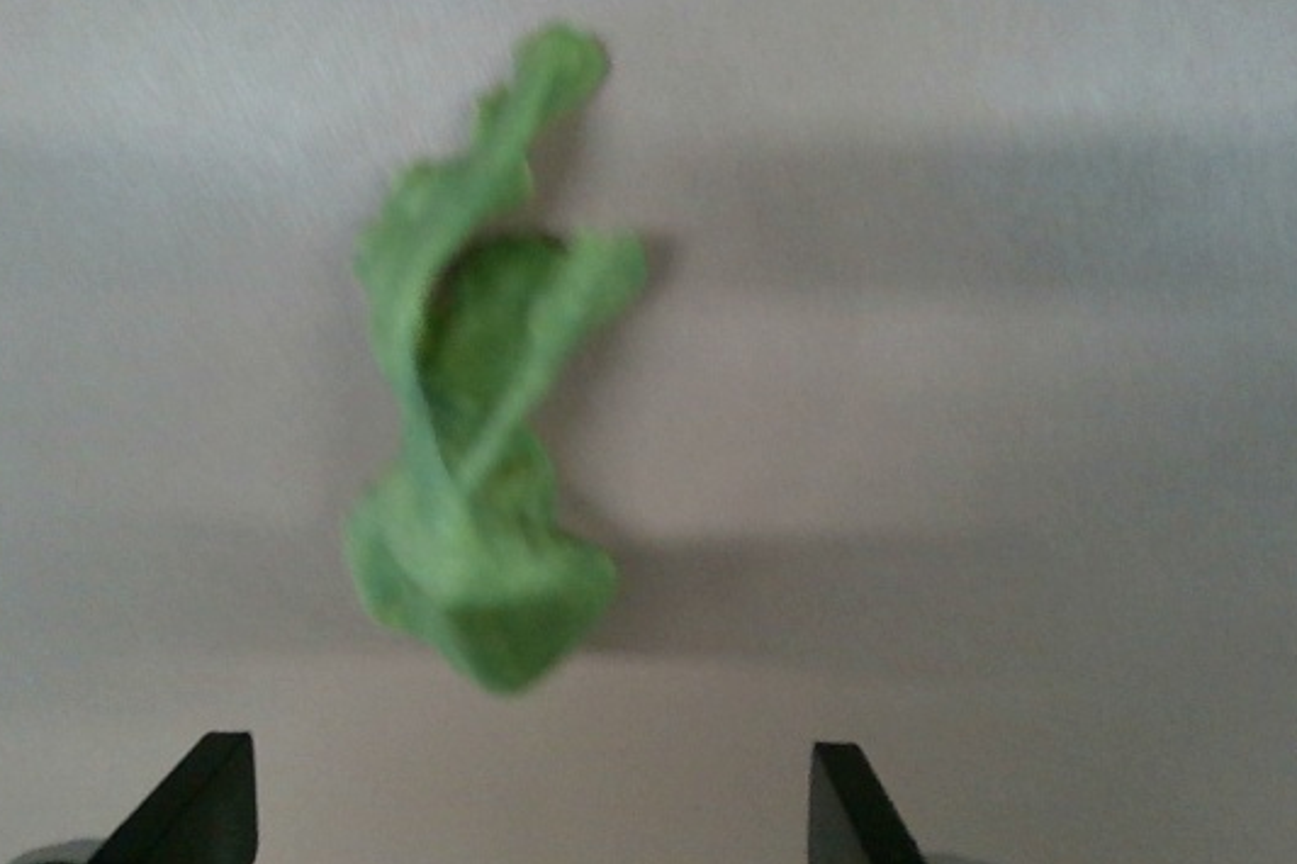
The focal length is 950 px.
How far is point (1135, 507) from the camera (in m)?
0.21
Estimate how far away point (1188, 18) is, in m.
0.18
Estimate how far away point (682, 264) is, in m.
0.20
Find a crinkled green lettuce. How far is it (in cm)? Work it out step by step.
Pixel: (458, 553)
Opposite edges: (486, 687), (507, 86)
Size in the image = sqrt((507 - 486)^2 + (687 - 86)^2) = 601 px
Physical size: about 12.4 cm
Depth = focal length * physical size / size in the image = 950 * 12.4 / 601 = 19.6 cm
